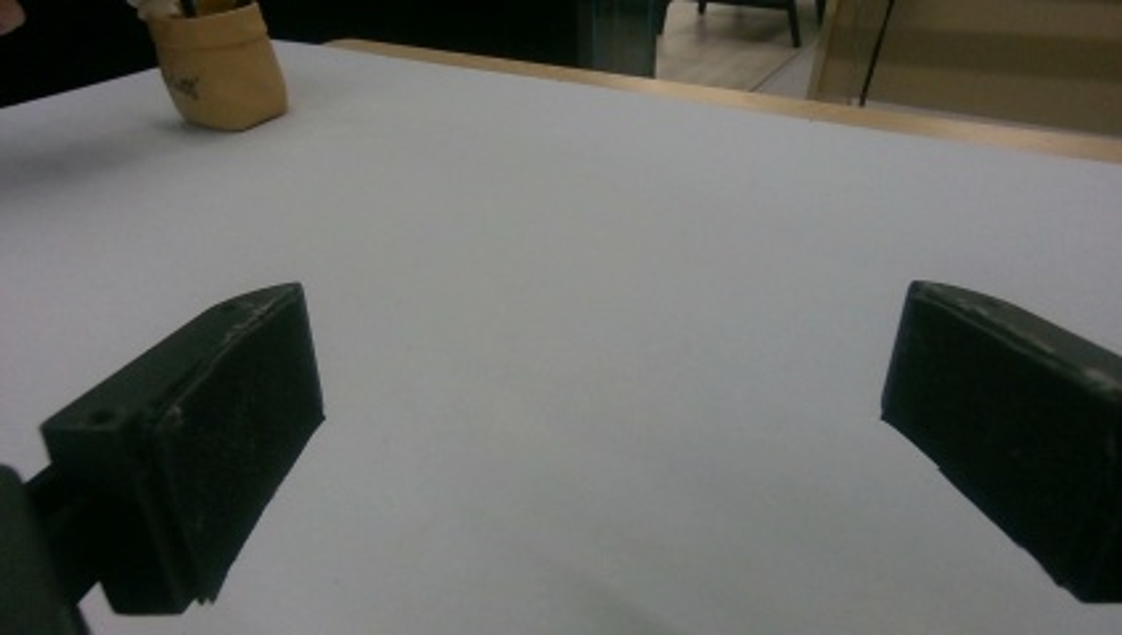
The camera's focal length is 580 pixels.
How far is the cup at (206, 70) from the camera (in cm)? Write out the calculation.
Physical span ≈ 7.7 cm
Endpoints: (166, 82), (273, 52)
Span in pixels = sqrt((273 - 166)^2 + (82 - 52)^2) = 111 px
Depth = focal length * physical span / span in pixels = 580 * 7.7 / 111 = 40.2 cm
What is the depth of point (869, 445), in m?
0.18
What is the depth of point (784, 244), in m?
0.27
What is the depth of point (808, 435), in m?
0.18
